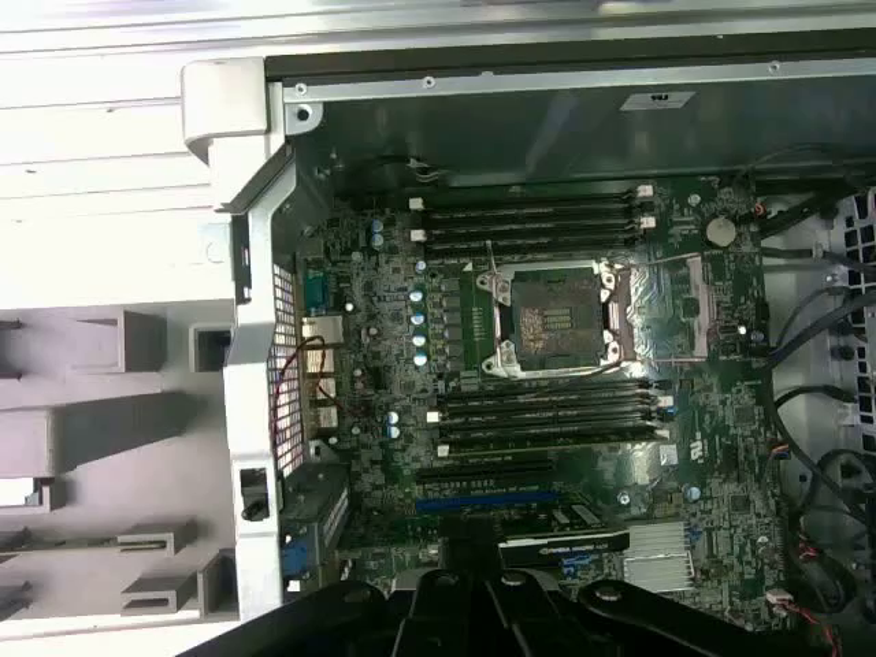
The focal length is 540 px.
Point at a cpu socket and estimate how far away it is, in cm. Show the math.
Location: (561, 325)
Opposite edges: (494, 323), (625, 314)
Span in the image = √((625 - 494)² + (323 - 314)²) = 131 px
True span ≈ 8.6 cm
Distance from the camera = focal length · true span / span in the image = 540 · 8.6 / 131 = 35.5 cm
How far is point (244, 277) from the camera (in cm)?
22.2
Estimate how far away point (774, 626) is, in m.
0.358
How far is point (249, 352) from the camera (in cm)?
20.9
